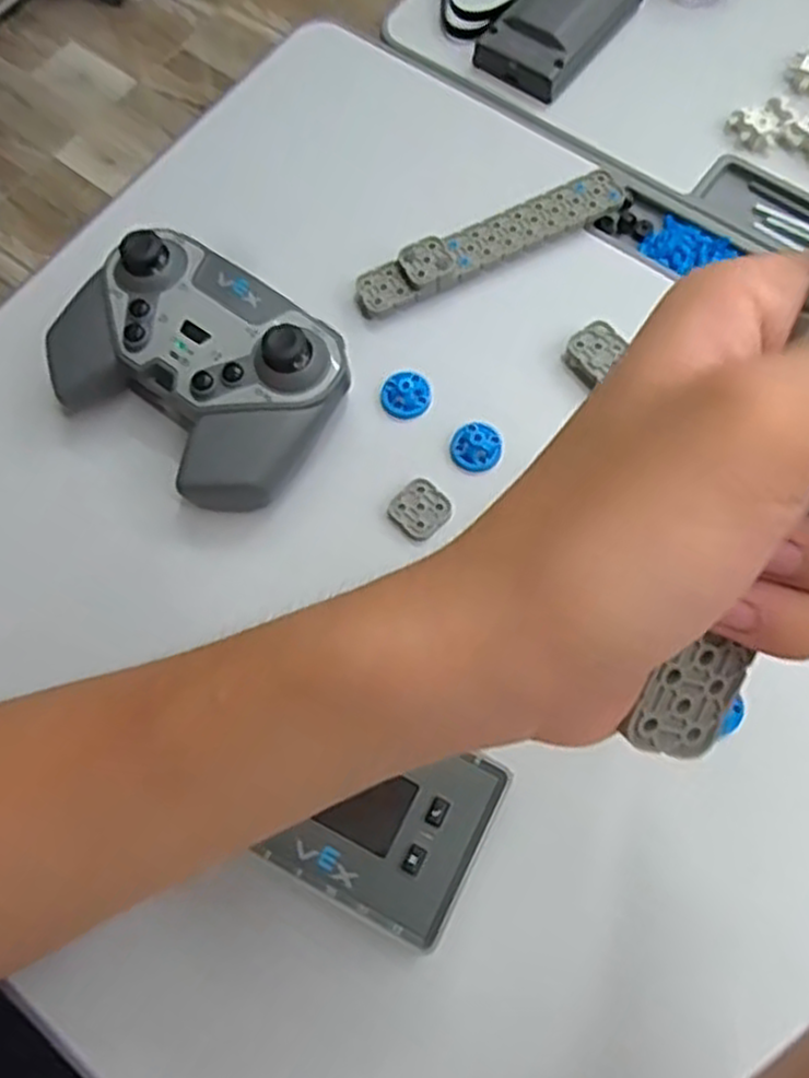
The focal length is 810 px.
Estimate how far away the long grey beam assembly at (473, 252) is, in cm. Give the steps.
Opposite edges: (354, 298), (620, 186)
Real span ≈ 15.1 cm
Apparent span = √((620 − 354)² + (298 − 186)²) = 289 px
Distance from the camera = focal length × real span ÷ apparent span = 810 × 15.1 ÷ 289 = 42.3 cm
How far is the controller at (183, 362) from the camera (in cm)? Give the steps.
Opposite edges: (77, 293), (311, 450)
Real span ≈ 13.4 cm
Apparent span = √((311 − 77)² + (450 − 293)²) = 282 px
Distance from the camera = focal length × real span ÷ apparent span = 810 × 13.4 ÷ 282 = 38.5 cm
